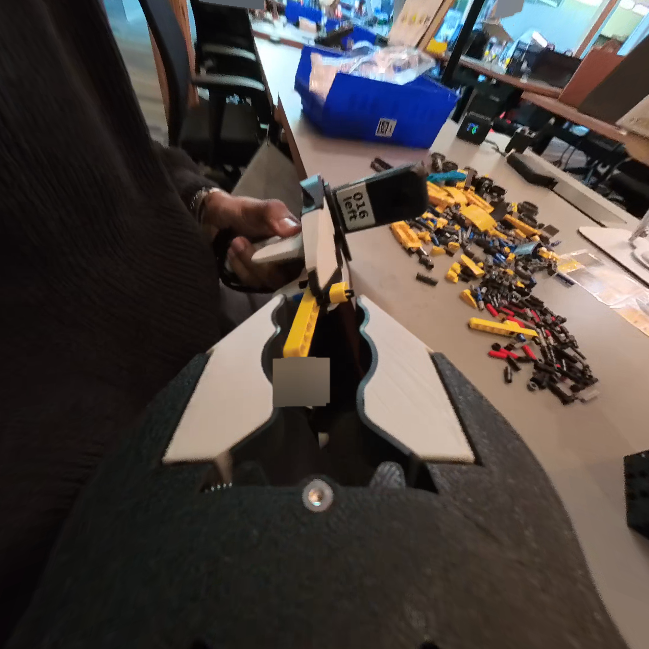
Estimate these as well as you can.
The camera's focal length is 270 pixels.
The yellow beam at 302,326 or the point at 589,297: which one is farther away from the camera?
The point at 589,297

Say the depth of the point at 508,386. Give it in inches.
Around 9.4 inches

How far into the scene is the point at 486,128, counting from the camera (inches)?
Around 28.5 inches

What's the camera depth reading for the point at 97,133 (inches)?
Around 6.5 inches

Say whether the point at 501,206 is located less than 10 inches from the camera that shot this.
No

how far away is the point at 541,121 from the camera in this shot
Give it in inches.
Around 76.0 inches

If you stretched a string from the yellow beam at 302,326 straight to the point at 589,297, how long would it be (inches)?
Around 16.9 inches

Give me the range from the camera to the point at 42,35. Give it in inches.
Around 5.2 inches

